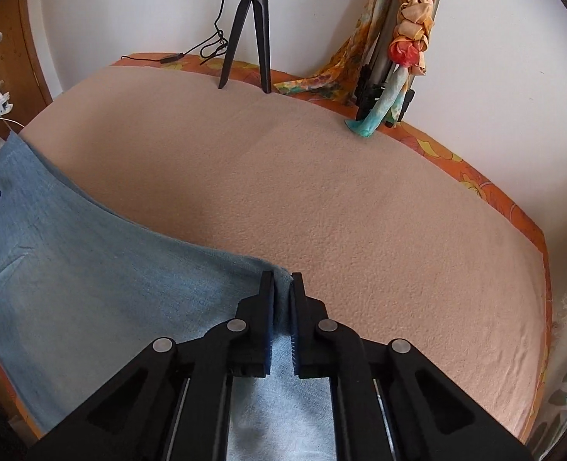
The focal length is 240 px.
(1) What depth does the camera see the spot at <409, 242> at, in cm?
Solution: 21.9 centimetres or so.
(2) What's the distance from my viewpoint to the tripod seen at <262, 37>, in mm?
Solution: Depth: 255 millimetres.
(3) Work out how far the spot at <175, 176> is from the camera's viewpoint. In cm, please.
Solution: Roughly 22.6 centimetres.
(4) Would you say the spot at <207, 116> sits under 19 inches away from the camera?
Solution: Yes
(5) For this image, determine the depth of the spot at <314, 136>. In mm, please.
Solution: That's 277 millimetres.
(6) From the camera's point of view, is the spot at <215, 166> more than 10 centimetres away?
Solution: Yes
